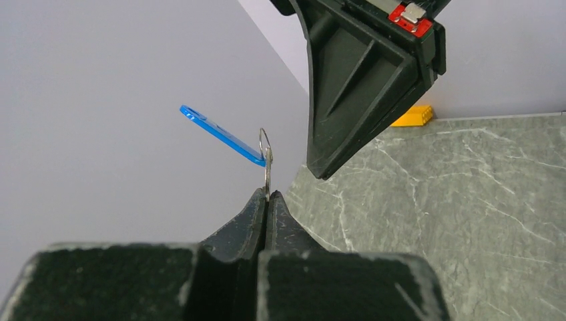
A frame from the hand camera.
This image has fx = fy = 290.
**In this picture, how far from the camera is the spot at (410,110) in m? Digits only.**
0.782

**In this picture, how far from the camera is the spot at (136,173) in m? Digits only.**
0.620

**In this picture, how far from the camera is the spot at (434,45) in m? Digits only.**
0.143

**In this picture, how far from the camera is the spot at (432,214) in m? Digits only.**
0.605

**In this picture, how far from the camera is the spot at (354,304) in m? Digits only.**
0.030

**In this picture, how far from the camera is the spot at (299,118) in m? Digits only.**
0.945

**If I drew a straight line from the spot at (432,214) to the spot at (299,118), how long would it be in m? Digits only.**
0.497

